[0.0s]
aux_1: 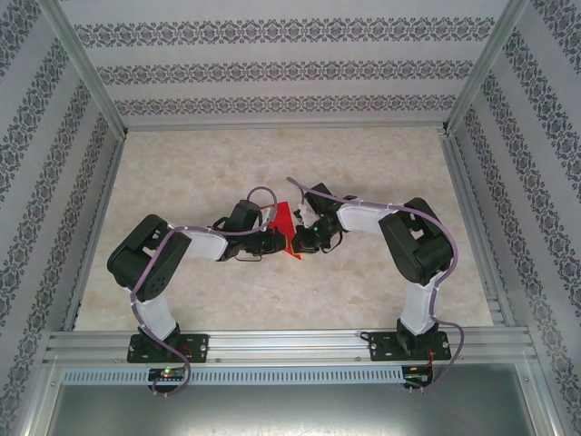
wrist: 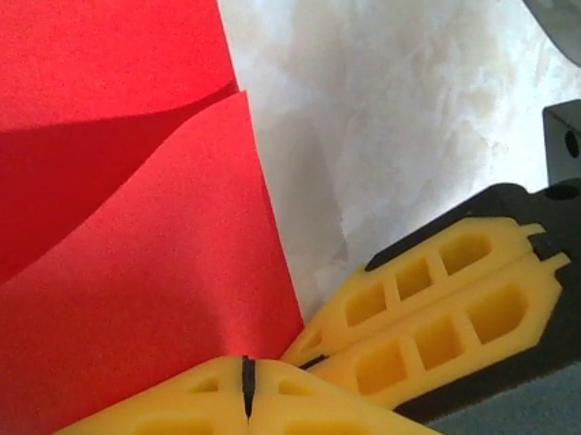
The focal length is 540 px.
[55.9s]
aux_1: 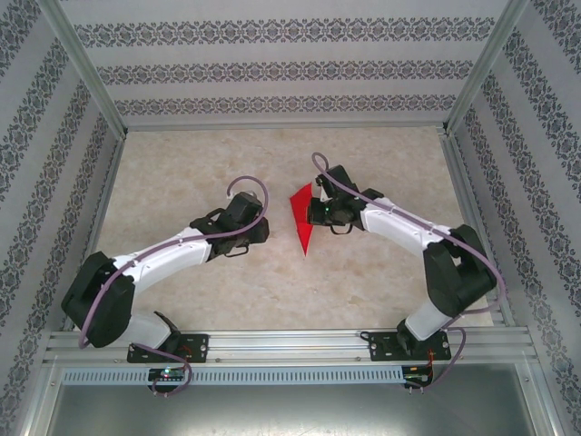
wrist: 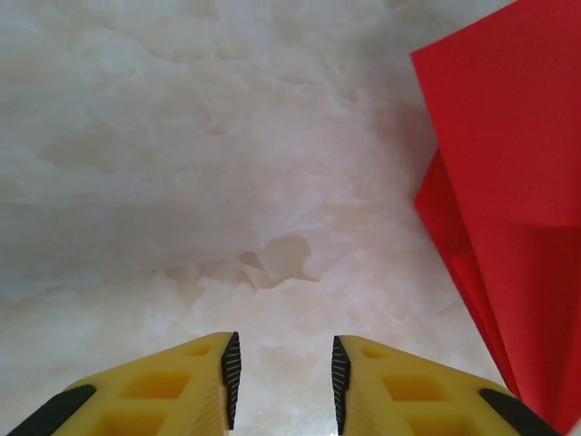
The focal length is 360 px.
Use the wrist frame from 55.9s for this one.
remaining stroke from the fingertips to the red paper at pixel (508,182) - 8.2 centimeters
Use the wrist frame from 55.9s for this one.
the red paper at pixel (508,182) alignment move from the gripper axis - right 10.0 centimeters, then up 1.8 centimeters
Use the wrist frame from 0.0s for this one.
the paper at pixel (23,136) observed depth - 7.8 centimeters
